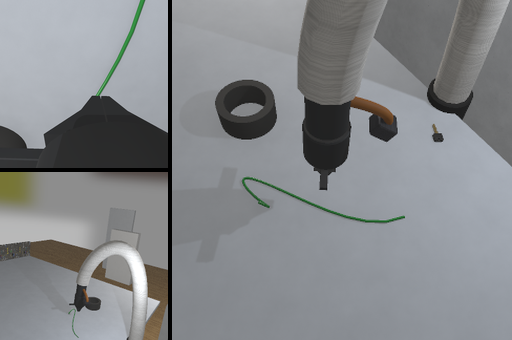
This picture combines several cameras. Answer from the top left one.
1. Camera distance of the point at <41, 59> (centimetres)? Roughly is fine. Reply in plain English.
The z-distance from the camera to the point at <41, 59> is 17 cm.
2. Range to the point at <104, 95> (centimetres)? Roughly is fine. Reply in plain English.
The camera is separated from the point at <104, 95> by 20 cm.
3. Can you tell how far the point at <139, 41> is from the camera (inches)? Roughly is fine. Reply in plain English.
The camera sees the point at <139, 41> at a depth of 6 in.
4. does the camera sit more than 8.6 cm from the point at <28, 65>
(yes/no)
Yes
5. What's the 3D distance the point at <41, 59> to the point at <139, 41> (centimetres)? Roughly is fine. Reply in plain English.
Going straight from the point at <41, 59> to the point at <139, 41> covers 11 cm.
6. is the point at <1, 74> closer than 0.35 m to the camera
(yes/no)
Yes
